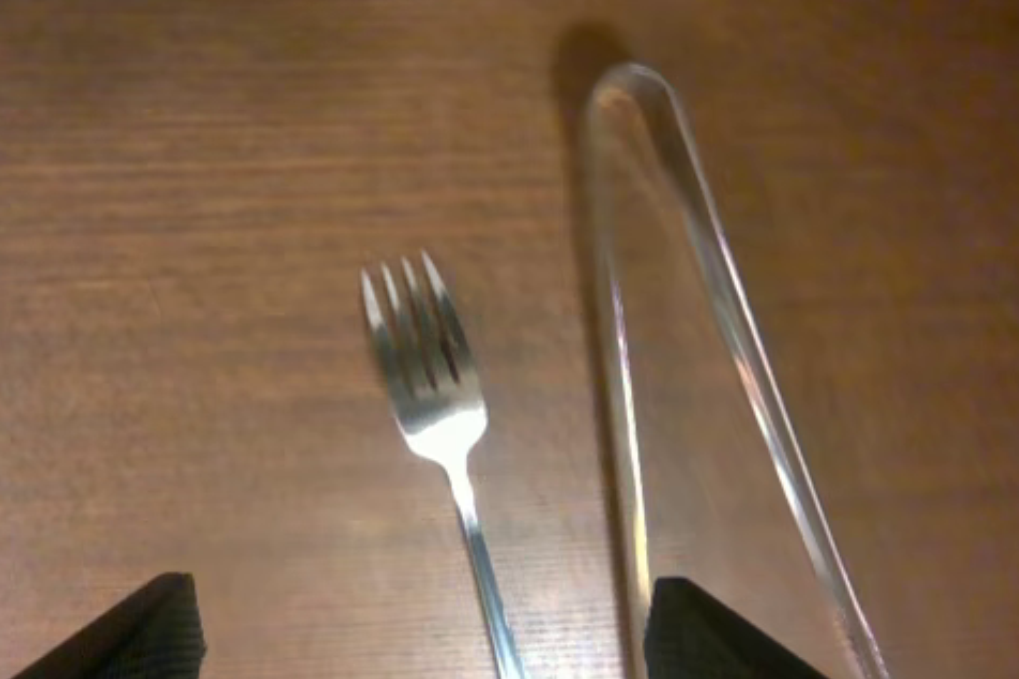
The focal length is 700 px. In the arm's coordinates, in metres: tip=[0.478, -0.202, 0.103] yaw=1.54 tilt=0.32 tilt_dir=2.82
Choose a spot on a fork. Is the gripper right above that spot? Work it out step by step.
Fork: pixel (414, 335)
Spot straight below the gripper: (381, 427)
Gap right in the picture: about 0.009 m
Gap up in the picture: about 0.028 m
Picture right, in the arm's axes = (cos(yaw), sin(yaw)) = (cos(1.54), sin(1.54)) = (0.031, 1.000)
Picture up, in the arm's axes = (-sin(yaw), cos(yaw)) = (-1.000, 0.031)
Move = gap right * picture right + gap up * picture up = 0.009 * (0.031, 1.000) + 0.028 * (-1.000, 0.031) = (-0.028, 0.010) m
Goal = tip + move = (0.478, -0.202) + (-0.028, 0.010) = (0.450, -0.192) m
Distance to move = sqrt((-0.028)^2 + 0.010^2) = 0.030 m
Lined up (within 0.02 m)? 0.030 >= 0.02, so no
